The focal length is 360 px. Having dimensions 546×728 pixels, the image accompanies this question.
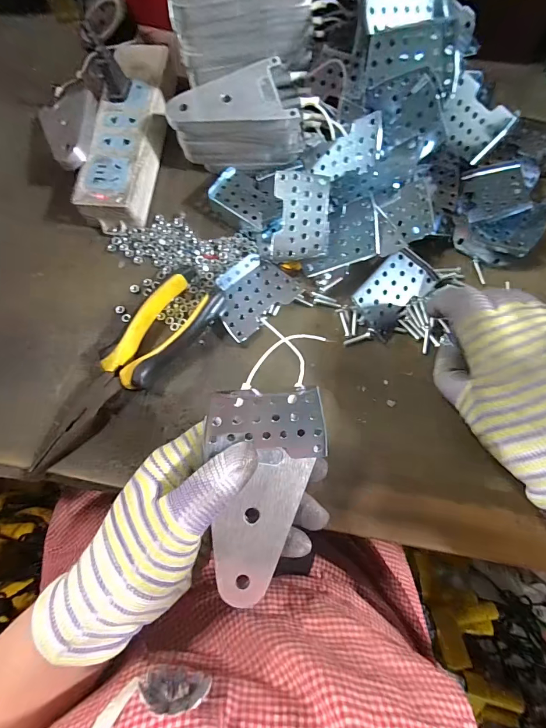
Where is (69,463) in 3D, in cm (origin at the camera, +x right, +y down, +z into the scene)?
(-15.6, 7.6, 27.3)

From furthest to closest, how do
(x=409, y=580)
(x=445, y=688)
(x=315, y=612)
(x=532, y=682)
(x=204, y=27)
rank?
(x=532, y=682) → (x=409, y=580) → (x=204, y=27) → (x=315, y=612) → (x=445, y=688)

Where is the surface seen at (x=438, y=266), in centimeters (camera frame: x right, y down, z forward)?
(14.6, -8.6, 31.4)

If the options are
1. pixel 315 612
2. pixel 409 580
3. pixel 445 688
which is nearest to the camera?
pixel 445 688

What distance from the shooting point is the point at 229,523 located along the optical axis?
20.3 cm

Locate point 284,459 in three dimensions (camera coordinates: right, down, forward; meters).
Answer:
(0.007, 0.056, 0.208)

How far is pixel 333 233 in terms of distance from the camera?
0.285 metres

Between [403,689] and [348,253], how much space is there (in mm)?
280

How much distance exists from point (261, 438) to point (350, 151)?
25.0 centimetres

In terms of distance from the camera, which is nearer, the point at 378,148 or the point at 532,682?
the point at 378,148

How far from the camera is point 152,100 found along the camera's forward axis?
32.6 cm

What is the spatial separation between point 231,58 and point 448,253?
25.0cm

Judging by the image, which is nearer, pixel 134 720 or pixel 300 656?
pixel 134 720

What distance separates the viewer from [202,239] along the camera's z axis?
31.9cm

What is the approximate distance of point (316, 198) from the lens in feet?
0.936

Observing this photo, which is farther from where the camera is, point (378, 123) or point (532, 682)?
point (532, 682)

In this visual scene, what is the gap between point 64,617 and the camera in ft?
0.584

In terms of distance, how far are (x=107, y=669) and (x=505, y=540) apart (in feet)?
0.903

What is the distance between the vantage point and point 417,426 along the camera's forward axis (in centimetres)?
27.1

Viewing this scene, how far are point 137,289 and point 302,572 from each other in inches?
11.14

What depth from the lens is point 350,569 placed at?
14.23 inches

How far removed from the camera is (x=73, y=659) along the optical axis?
178 millimetres

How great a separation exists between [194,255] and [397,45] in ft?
0.725
